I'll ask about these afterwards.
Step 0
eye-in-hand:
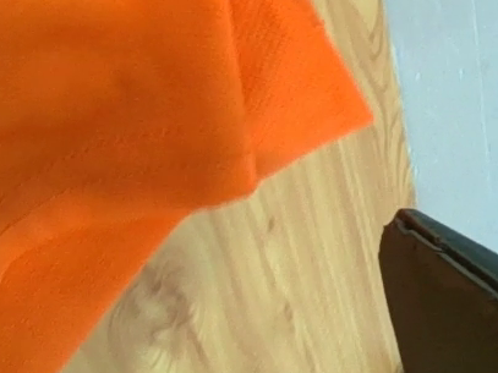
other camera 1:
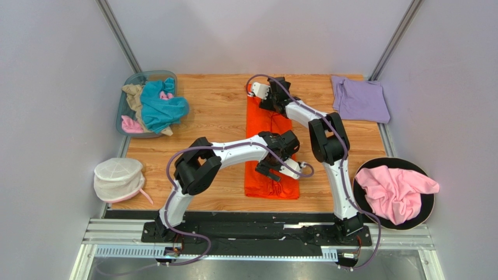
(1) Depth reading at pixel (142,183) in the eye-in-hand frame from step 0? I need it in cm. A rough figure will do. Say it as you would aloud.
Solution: Nineteen centimetres.
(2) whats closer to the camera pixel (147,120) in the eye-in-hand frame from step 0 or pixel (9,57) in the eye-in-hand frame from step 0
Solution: Pixel (9,57) in the eye-in-hand frame from step 0.
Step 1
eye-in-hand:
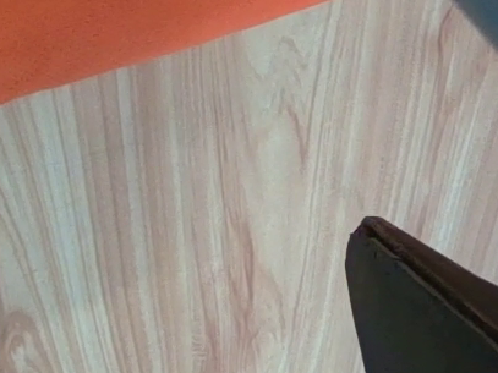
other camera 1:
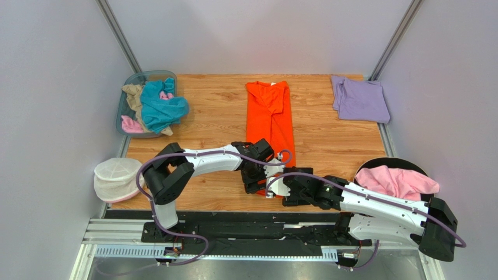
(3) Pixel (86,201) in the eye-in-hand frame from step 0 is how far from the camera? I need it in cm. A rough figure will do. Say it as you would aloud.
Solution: Nineteen centimetres.
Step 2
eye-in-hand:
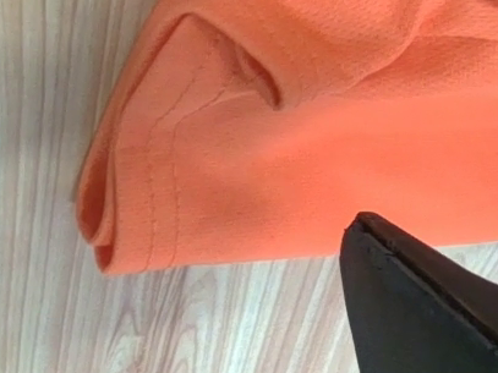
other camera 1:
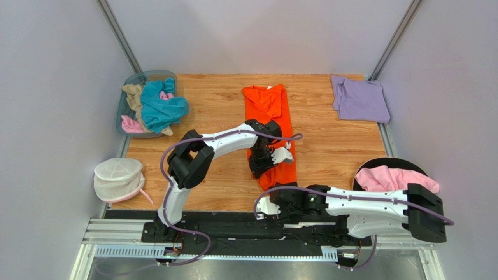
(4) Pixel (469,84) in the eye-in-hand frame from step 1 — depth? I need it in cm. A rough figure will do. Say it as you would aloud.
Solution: Thirty-two centimetres.
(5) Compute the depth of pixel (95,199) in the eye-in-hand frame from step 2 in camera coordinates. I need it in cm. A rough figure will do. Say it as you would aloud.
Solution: Nineteen centimetres.
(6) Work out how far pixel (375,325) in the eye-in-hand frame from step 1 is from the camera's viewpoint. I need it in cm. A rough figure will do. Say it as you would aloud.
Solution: Thirteen centimetres.
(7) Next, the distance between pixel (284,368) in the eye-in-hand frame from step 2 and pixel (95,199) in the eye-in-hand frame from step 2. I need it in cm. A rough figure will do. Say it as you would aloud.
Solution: Twelve centimetres.
